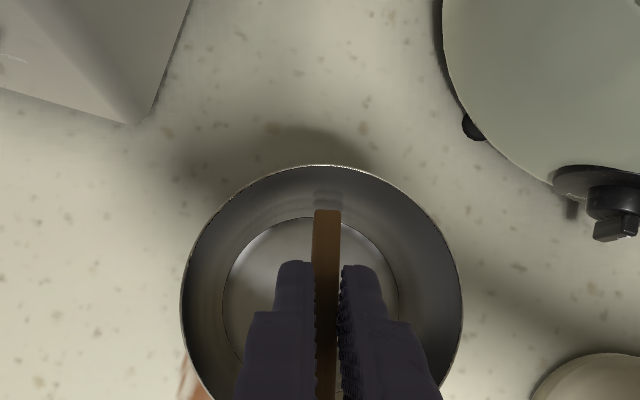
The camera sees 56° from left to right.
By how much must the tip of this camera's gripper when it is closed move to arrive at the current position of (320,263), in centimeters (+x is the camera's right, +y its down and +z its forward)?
(-0.2, -1.0, 0.8)

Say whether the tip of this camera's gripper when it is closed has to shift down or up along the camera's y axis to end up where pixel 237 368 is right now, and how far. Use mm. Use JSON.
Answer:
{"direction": "down", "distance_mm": 56}

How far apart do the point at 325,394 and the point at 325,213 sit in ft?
0.21

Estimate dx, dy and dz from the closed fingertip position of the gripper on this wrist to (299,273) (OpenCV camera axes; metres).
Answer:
(-0.008, -0.010, -0.018)

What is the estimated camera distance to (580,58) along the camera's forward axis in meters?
0.24

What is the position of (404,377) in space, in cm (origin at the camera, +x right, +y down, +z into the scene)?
(1.8, 3.8, 12.9)

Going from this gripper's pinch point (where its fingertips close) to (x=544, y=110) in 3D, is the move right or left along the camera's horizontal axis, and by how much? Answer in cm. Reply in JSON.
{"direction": "right", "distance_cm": 10.5}

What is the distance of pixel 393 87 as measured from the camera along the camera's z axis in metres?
0.38

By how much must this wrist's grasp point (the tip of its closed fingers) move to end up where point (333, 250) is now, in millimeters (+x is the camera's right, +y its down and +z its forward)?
(3, -15, 11)

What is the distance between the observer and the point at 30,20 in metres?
0.23

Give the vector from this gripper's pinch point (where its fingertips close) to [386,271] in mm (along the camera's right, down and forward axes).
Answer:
(38, 10, 153)

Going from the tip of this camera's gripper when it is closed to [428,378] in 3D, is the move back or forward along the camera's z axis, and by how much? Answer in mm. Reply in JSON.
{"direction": "back", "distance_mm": 75}

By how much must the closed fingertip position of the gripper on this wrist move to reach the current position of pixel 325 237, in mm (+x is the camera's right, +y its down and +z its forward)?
(0, -19, 13)

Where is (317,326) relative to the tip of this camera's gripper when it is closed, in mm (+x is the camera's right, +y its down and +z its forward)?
(-3, 10, -2)

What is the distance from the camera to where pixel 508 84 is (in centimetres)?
29.9

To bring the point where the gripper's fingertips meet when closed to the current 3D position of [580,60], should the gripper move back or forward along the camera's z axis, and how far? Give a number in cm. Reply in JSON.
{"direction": "forward", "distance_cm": 3.7}

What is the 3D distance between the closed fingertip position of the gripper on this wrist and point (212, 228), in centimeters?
5.9

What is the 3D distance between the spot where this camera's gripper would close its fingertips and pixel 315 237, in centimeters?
2.3
